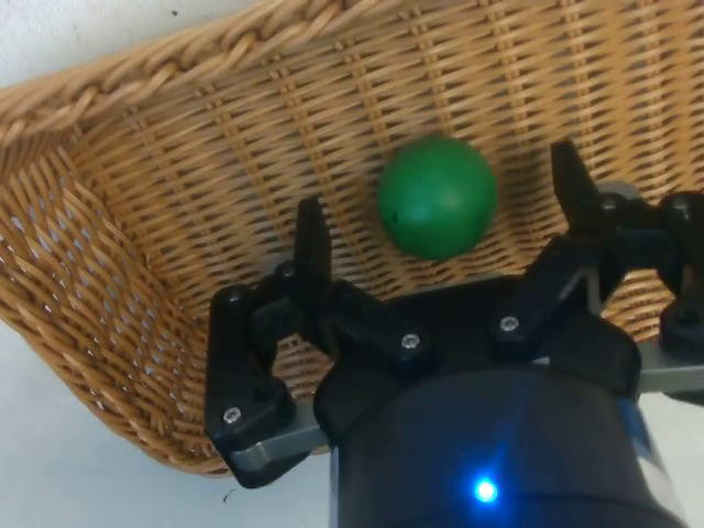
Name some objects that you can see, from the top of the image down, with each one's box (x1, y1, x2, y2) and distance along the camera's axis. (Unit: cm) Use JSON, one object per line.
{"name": "brown wicker basket", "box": [0, 0, 704, 474], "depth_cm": 26.5}
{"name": "green ball", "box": [377, 135, 498, 261], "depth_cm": 23.6}

